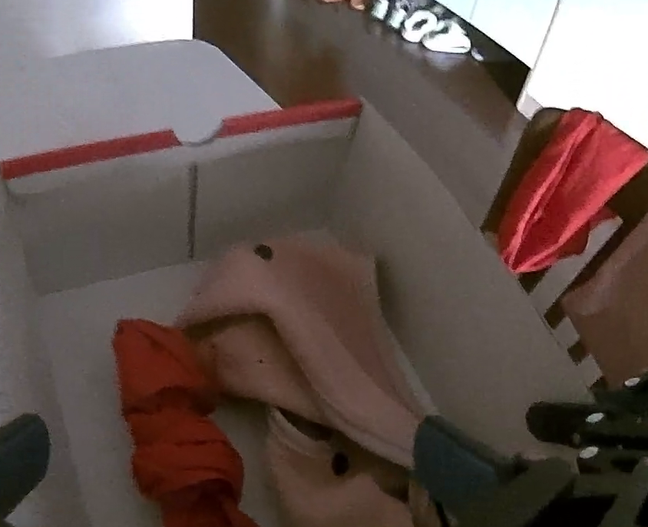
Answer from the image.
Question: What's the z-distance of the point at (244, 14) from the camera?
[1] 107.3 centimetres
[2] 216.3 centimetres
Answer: 2

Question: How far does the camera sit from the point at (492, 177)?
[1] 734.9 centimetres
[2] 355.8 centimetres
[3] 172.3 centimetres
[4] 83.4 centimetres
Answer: 3

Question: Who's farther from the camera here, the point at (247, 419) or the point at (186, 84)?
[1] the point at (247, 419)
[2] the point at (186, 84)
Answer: 2

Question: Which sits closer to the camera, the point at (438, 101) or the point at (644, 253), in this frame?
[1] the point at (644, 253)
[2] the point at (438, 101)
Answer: 1

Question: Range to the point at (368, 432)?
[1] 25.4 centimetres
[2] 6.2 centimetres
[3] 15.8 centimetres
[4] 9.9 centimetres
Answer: 1

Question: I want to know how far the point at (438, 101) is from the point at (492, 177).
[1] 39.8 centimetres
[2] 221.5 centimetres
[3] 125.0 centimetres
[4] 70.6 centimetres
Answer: 1

